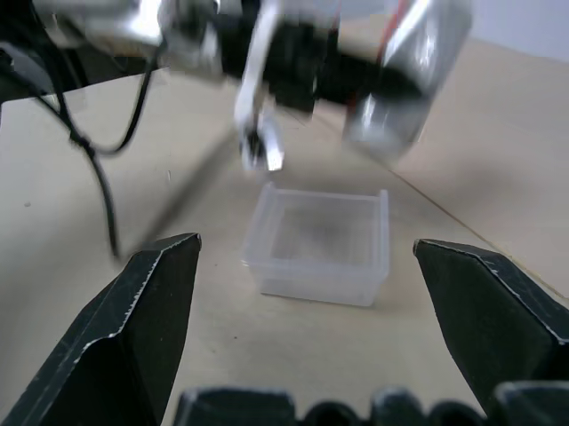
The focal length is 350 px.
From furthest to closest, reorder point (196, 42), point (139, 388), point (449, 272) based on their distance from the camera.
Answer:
point (196, 42), point (449, 272), point (139, 388)

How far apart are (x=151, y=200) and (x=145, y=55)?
151mm

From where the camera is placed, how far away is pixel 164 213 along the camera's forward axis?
33.9 cm

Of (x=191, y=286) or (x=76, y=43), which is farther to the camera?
(x=76, y=43)

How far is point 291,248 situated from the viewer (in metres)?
0.295

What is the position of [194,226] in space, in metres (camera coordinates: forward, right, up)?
(0.324, -0.079, -0.013)

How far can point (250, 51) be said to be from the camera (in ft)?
0.694

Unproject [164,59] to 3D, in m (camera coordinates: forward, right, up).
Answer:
(0.244, -0.081, 0.107)

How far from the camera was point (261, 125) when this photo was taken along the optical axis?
0.221 meters

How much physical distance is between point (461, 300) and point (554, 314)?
0.067ft

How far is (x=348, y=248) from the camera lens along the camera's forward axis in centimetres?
28.9

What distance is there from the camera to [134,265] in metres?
0.070

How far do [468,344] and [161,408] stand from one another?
6.7 centimetres

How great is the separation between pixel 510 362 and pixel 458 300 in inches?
0.71

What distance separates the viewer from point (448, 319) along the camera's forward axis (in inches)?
3.36

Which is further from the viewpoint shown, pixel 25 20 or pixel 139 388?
pixel 25 20

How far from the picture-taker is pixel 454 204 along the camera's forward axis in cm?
32.6

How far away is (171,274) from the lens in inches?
3.06

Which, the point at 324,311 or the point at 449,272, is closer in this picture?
the point at 449,272

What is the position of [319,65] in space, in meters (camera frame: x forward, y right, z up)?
(0.215, 0.024, 0.091)

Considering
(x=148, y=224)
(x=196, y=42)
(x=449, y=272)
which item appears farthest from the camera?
(x=148, y=224)

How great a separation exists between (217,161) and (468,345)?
0.355 m
